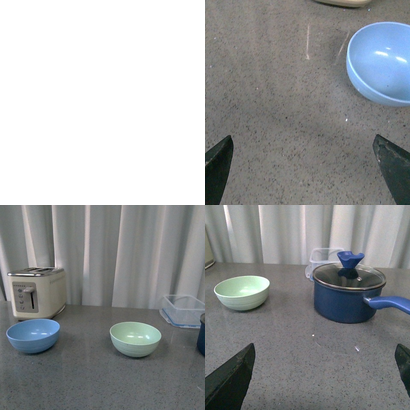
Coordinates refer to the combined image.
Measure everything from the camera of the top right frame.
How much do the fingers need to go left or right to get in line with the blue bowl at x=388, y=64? 0.166 metres right
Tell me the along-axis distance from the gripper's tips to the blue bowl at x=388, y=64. 0.205 metres
